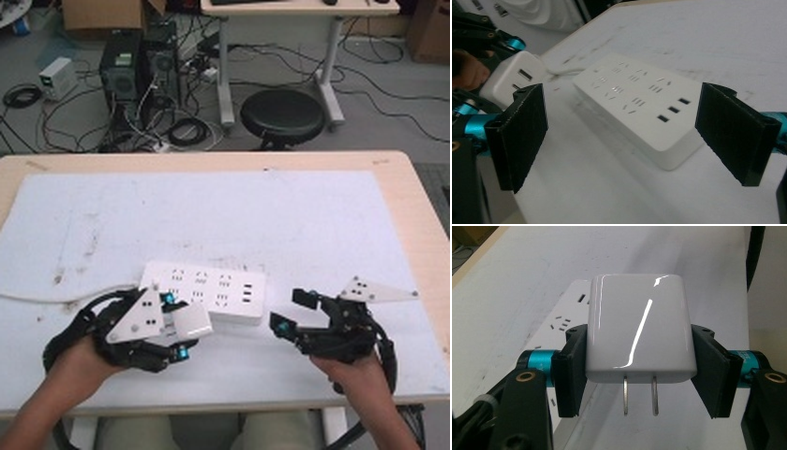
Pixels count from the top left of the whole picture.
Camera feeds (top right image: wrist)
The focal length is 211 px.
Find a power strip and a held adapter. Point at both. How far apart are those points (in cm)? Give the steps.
Power strip: pixel (636, 108), depth ≈ 22.2 cm
Held adapter: pixel (514, 76), depth ≈ 16.6 cm
Difference across the image ≈ 10.8 cm
Depth difference = 22.2 − 16.6 = 5.6 cm
Total distance = √(difference across the image² + depth difference²) = √(10.8² + 5.6²) = 12.2 cm
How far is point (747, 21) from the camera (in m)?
0.314
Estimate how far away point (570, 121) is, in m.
0.306
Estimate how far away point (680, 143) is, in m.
0.174
